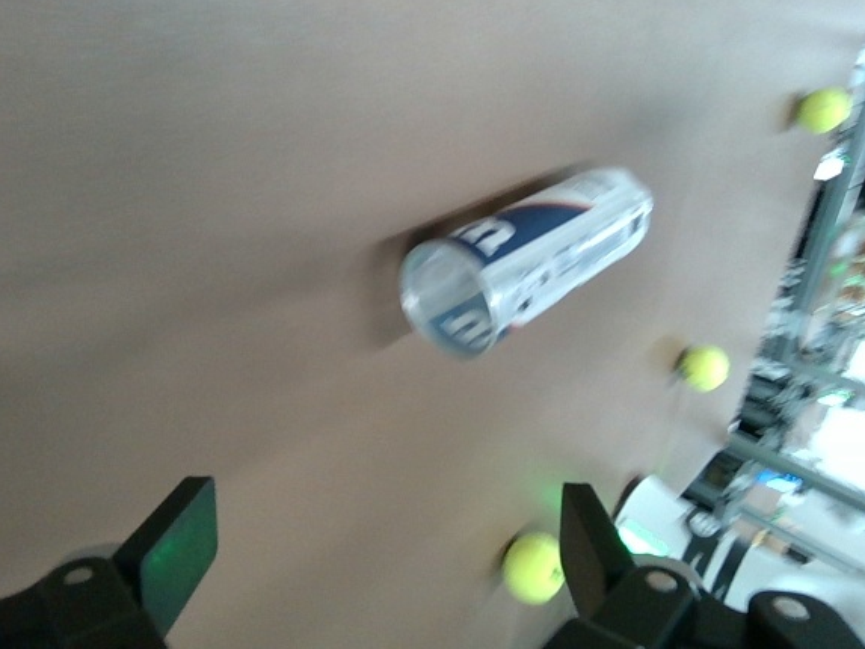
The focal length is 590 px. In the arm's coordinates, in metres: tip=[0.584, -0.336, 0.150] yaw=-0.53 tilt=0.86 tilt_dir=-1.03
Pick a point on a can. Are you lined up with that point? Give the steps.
Can: at (476, 282)
Spot straight below the gripper: (154, 328)
Gap right in the image ≈ 0.162 m
Gap up in the image ≈ -0.017 m (measured parallel to the ground, though from here the point appears above the landing spot)
Image right, in the arm's axes = (cos(yaw), sin(yaw)) = (cos(-0.53), sin(-0.53)) = (0.863, -0.506)
Image up, in the arm's axes = (-sin(yaw), cos(yaw)) = (0.506, 0.863)
Move = gap right * image right + gap up * image up = 0.162 * (0.863, -0.506) + (-0.017) * (0.506, 0.863) = (0.131, -0.097) m
New position = tip + move = (0.584, -0.336) + (0.131, -0.097) = (0.715, -0.433) m
Length of the move = sqrt(0.131^2 + (-0.097)^2) = 0.163 m
Lined up (within 0.02 m)? 0.163 >= 0.02, so no
